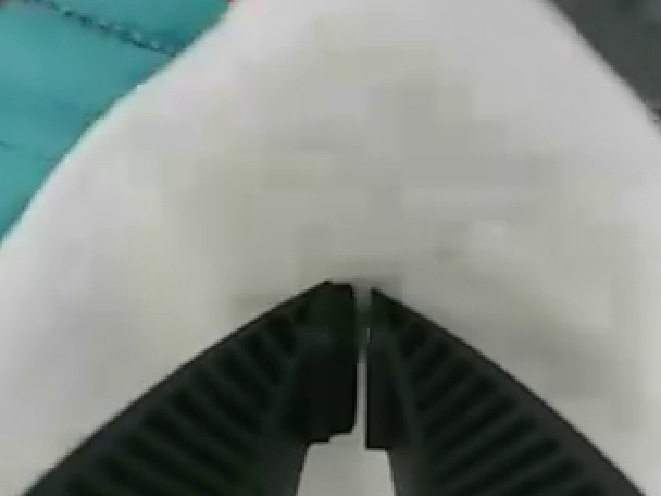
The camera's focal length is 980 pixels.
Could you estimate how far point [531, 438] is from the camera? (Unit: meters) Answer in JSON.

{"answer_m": 0.10}

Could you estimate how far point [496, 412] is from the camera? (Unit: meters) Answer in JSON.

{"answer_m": 0.11}

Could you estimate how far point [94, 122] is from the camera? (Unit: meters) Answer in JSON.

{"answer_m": 0.14}

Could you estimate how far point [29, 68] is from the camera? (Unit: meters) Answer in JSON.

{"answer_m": 0.14}

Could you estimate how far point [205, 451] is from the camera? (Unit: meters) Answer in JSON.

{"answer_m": 0.10}

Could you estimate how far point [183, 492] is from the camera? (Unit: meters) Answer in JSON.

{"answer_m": 0.10}

